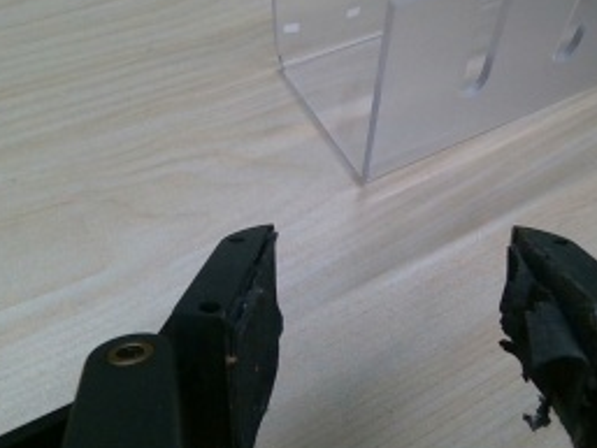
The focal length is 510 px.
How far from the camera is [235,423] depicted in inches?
2.92

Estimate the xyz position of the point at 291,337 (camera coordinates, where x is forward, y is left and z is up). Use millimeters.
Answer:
(145, 2, -33)

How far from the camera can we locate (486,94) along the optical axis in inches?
6.38

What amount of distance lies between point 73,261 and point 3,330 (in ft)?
0.09

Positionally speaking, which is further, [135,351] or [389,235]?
[389,235]

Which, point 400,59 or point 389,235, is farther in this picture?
point 389,235

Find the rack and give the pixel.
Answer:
(507, 56)

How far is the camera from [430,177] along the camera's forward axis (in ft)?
0.57

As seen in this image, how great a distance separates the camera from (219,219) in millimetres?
167

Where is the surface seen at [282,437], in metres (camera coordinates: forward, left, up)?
(0.130, 0.004, -0.056)

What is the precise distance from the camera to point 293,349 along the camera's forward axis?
14.3 centimetres

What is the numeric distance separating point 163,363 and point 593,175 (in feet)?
0.55

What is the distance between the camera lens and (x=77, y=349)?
0.14m

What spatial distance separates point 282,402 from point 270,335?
0.05 meters

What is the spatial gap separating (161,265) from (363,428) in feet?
0.25

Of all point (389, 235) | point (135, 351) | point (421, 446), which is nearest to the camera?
point (135, 351)

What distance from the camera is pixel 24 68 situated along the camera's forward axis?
205 millimetres

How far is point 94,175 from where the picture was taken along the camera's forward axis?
0.18 m
